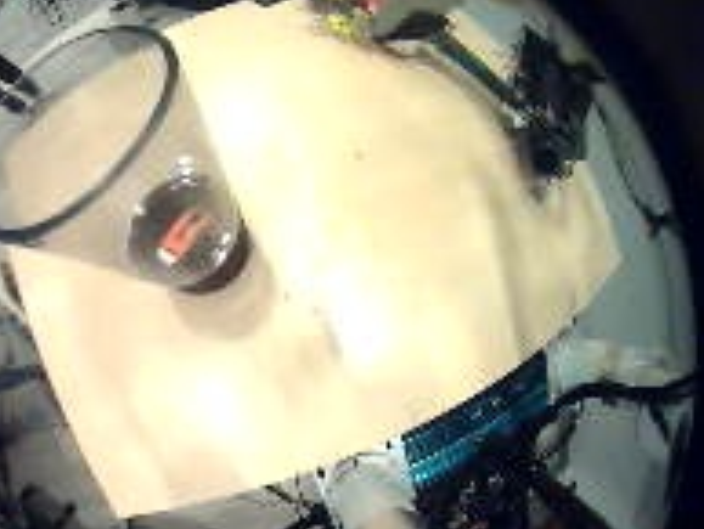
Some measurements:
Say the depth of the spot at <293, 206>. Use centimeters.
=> 34.9 cm.
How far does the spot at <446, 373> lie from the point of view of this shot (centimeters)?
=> 36.4 cm.
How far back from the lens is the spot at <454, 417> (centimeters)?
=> 41.7 cm.
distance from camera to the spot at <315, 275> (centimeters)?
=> 33.8 cm.
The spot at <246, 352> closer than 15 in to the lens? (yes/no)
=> Yes.
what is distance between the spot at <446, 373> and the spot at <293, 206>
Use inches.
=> 11.2 in.
